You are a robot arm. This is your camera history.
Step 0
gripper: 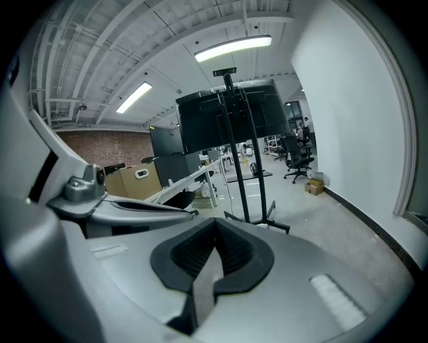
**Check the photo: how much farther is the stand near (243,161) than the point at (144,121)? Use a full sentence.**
Measured from the camera, the stand near (243,161) sits behind the point at (144,121) by 5.4 ft.

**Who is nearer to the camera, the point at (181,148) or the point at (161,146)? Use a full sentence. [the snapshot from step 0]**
In the comparison between the point at (181,148) and the point at (161,146), the closer to the camera is the point at (161,146).

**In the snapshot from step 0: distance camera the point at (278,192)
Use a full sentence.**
The point at (278,192) appears at a camera distance of 5.5 ft.

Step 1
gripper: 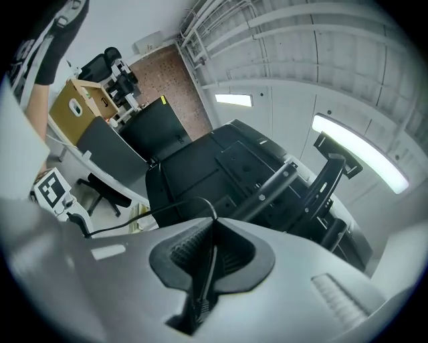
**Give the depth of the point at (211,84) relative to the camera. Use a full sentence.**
The point at (211,84) appears at a camera distance of 7.3 ft.

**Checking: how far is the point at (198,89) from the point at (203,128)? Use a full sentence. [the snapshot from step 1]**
The point at (198,89) and the point at (203,128) sit about 4.5 ft from each other.

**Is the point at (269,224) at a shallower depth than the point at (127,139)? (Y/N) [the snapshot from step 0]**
Y

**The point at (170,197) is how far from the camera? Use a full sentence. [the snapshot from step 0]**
The photo places the point at (170,197) at a depth of 2.7 ft.

